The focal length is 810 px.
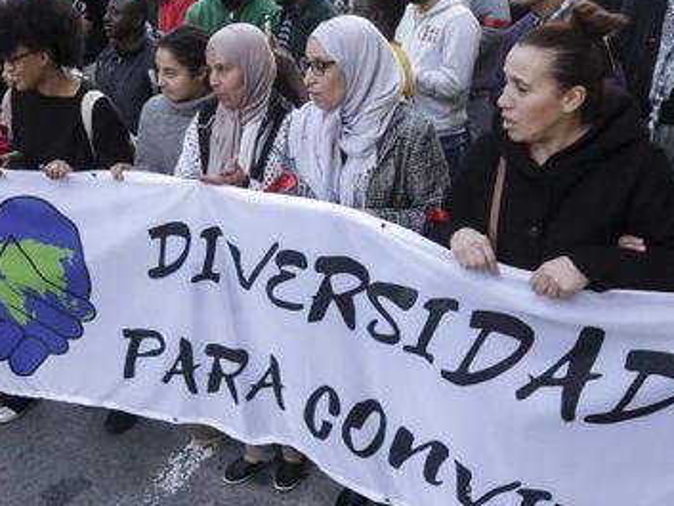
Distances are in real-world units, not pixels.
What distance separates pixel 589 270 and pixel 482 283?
0.89 ft

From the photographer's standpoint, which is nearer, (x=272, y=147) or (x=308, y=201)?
(x=308, y=201)

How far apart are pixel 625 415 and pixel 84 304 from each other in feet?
6.41

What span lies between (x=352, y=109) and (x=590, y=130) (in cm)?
79

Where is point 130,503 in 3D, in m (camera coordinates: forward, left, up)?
(3.19, 0.83, -0.99)

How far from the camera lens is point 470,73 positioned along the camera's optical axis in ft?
13.5

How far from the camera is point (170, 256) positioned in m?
2.90

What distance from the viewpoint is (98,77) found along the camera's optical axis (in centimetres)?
479

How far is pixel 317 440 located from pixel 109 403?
963mm

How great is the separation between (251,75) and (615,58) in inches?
85.7

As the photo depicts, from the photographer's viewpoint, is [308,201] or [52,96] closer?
[308,201]

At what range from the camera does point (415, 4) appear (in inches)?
169

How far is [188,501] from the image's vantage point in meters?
3.20

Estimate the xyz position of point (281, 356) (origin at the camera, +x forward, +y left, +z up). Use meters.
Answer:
(2.80, 0.20, -0.35)

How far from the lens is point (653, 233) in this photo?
2.21 meters

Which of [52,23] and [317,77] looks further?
[52,23]

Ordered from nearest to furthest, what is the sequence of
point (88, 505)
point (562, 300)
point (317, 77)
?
point (562, 300) < point (317, 77) < point (88, 505)

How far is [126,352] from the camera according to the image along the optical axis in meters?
3.16

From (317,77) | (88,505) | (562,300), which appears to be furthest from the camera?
(88,505)

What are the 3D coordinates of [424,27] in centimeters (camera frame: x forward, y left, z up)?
(418, -43, 115)

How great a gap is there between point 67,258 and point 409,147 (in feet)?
4.59

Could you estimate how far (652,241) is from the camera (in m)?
2.22

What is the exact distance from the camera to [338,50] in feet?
8.52
